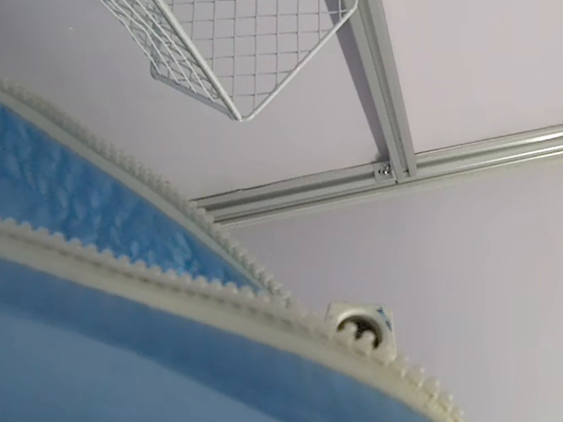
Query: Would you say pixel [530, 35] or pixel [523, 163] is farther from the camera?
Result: pixel [523, 163]
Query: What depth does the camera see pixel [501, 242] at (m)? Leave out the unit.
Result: 0.733
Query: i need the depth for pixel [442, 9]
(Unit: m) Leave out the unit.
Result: 0.522
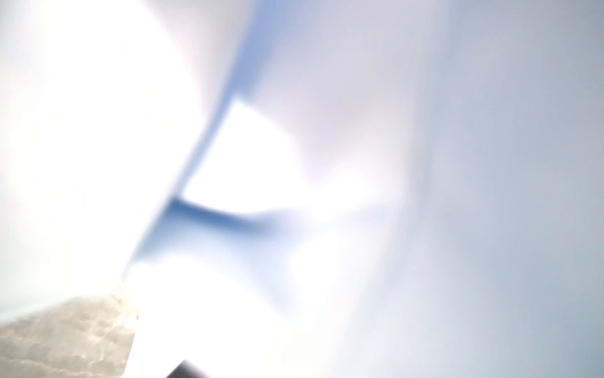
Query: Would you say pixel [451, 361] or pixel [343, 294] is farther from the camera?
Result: pixel [451, 361]
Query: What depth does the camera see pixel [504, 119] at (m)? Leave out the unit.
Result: 0.130
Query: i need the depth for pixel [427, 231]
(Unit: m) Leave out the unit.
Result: 0.138
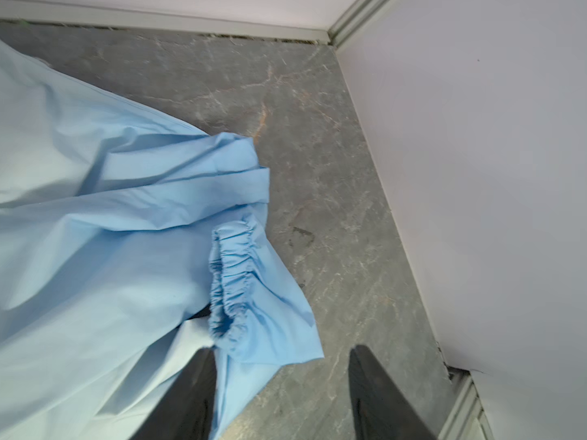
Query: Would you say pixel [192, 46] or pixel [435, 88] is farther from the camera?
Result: pixel [435, 88]
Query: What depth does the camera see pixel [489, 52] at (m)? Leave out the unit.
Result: 0.422
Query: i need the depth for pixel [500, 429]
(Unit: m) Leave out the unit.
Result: 0.594
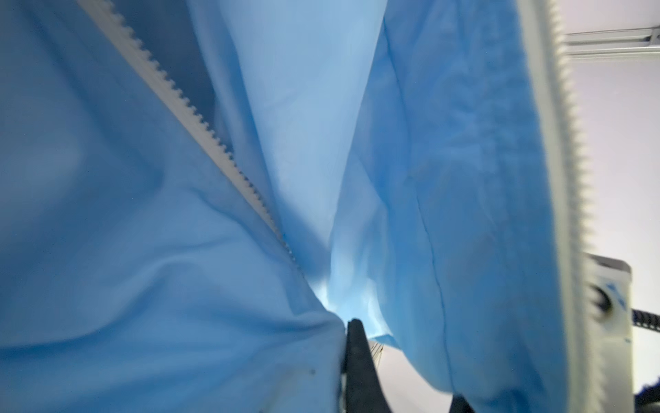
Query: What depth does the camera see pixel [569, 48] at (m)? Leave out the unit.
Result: 0.478
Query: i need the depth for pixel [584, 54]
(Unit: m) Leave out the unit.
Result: 0.472
